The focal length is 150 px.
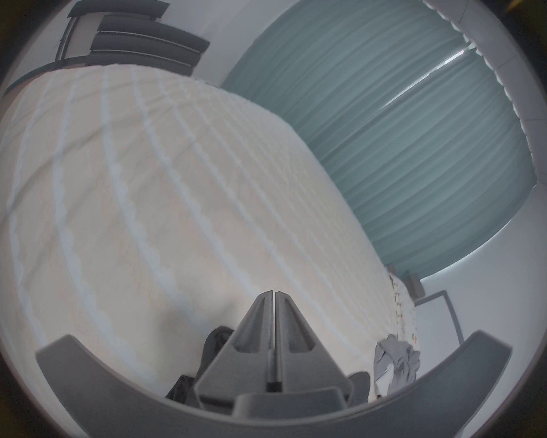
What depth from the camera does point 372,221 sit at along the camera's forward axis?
1.240 m

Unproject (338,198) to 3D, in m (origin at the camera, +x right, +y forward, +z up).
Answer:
(0.412, 0.871, 0.124)

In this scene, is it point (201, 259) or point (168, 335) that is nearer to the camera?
point (168, 335)

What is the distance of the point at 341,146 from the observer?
1169 millimetres

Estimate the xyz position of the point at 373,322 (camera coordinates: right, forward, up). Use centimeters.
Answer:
(36.8, 40.0, -38.0)

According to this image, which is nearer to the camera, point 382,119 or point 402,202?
point 382,119

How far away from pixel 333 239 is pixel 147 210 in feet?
1.574

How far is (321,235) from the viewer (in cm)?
41.0

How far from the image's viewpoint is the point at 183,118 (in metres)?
0.246

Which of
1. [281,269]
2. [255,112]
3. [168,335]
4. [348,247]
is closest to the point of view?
[168,335]

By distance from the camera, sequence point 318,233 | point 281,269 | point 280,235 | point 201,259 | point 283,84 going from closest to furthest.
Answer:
point 201,259 → point 281,269 → point 280,235 → point 318,233 → point 283,84

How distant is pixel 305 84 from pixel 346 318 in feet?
5.673

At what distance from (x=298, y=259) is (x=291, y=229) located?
0.067m

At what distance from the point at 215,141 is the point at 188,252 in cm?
24.9

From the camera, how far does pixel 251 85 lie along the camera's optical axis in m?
1.324

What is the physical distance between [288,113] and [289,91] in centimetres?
23.5

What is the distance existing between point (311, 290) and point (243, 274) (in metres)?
0.151

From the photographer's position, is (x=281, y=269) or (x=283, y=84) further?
(x=283, y=84)

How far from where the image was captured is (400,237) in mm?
1136

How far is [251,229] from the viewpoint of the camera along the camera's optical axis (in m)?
0.238

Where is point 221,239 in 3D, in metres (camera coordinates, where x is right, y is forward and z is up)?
(-0.068, 0.190, -0.029)

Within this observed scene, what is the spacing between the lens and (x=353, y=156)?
114.7 cm

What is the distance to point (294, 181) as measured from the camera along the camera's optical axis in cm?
47.0
